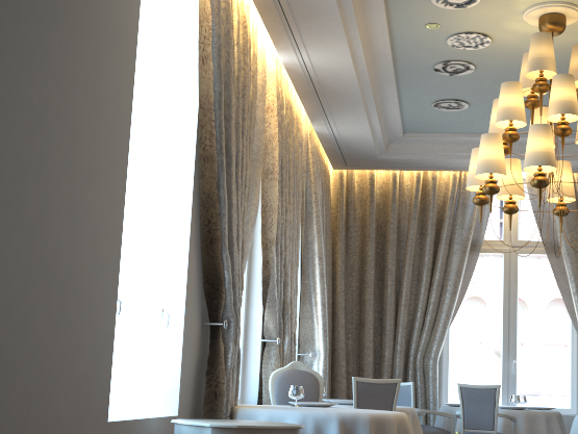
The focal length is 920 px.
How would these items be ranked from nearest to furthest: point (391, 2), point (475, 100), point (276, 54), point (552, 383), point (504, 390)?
point (391, 2) < point (276, 54) < point (475, 100) < point (504, 390) < point (552, 383)

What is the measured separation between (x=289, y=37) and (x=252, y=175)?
50.0 inches

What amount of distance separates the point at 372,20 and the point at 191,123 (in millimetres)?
2371

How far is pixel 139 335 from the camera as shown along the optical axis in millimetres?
6527

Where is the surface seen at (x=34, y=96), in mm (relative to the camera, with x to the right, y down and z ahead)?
(-1109, -527, 4118)

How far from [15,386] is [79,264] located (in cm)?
84

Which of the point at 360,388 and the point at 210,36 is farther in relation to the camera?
the point at 360,388

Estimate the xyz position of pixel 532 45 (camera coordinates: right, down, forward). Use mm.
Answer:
(2047, -1443, 7713)

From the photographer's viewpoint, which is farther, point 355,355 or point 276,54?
point 355,355

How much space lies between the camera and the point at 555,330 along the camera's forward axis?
1882cm

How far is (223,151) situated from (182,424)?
2134mm

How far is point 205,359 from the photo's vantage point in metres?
7.10

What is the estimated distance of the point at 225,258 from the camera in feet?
22.6

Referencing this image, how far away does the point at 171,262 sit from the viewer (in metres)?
6.59

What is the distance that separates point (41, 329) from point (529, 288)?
52.9ft

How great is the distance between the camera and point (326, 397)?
11336 millimetres

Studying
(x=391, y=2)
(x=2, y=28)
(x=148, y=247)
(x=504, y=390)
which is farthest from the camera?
(x=504, y=390)

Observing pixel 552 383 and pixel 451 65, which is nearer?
pixel 451 65

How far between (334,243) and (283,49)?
4786 millimetres

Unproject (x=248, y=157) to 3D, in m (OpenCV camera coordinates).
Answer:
(-0.33, -0.49, 7.66)

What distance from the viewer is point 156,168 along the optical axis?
6740mm

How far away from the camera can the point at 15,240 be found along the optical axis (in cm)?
395

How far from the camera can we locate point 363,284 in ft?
41.6
